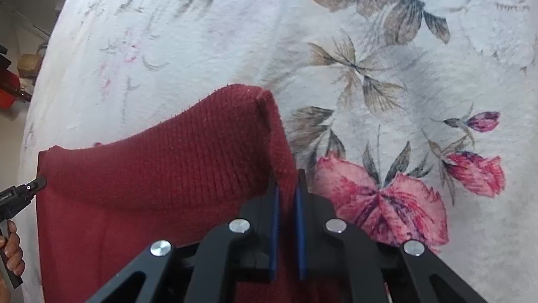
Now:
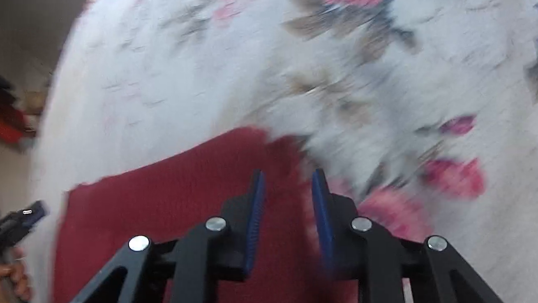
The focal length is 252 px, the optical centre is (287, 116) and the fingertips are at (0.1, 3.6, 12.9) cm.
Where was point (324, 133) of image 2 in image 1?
[348, 111]
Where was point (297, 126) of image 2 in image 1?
[320, 99]
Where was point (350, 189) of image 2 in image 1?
[374, 172]
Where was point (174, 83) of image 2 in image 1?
[181, 46]
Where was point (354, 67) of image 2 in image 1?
[381, 47]
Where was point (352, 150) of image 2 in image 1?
[377, 132]
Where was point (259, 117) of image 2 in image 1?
[278, 86]
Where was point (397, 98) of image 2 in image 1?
[426, 84]
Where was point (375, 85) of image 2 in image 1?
[403, 67]
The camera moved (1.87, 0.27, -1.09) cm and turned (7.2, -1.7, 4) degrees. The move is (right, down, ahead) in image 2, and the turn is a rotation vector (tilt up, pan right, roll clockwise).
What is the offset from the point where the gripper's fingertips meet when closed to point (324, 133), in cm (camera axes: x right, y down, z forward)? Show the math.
Match in image 1: (348, 111)
Lens distortion: small
Corrected for the turn = (348, 111) rotated by (-7.2, 1.7, -4) degrees = (357, 138)
Disparity in x = 357 − 324 = 33 px
Pixels from centre = 357 − 287 = 70 px
Depth = (focal length × move right − pixels from centre × move ahead) ÷ disparity = (252 × 1.87 − 70 × (-1.09)) ÷ 33 = (471.24 − (-76.3)) ÷ 33 = 547.54 ÷ 33 = 16.6 cm
Right of the camera = (x − centre x) × depth ÷ focal length = (324 − 287) × 16.6 ÷ 252 = 2.4 cm
Down from the camera = (y − centre y) × depth ÷ focal length = (133 − 116) × 16.6 ÷ 252 = 1.1 cm
From the fingertips = (right, down, depth) − fingertips = (2.4, 1.1, 16.6) − (0.1, 3.6, 12.9) = (2.3, -2.5, 3.7) cm
Between the fingers? no
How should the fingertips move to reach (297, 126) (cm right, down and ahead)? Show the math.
Match in image 1: (320, 99)
Lens distortion: small
Corrected for the turn = (320, 99) rotated by (-7.2, 1.7, -4) degrees = (327, 128)
Disparity in x = 327 − 297 = 30 px
Pixels from centre = 327 − 287 = 40 px
Depth = (focal length × move right − pixels from centre × move ahead) ÷ disparity = (252 × 1.87 − 40 × (-1.09)) ÷ 30 = (471.24 − (-43.6)) ÷ 30 = 514.84 ÷ 30 = 17.2 cm
Right of the camera = (x − centre x) × depth ÷ focal length = (297 − 287) × 17.2 ÷ 252 = 0.7 cm
Down from the camera = (y − centre y) × depth ÷ focal length = (126 − 116) × 17.2 ÷ 252 = 0.7 cm
From the fingertips = (right, down, depth) − fingertips = (0.7, 0.7, 17.2) − (0.1, 3.6, 12.9) = (0.6, -2.9, 4.3) cm
Between the fingers? no
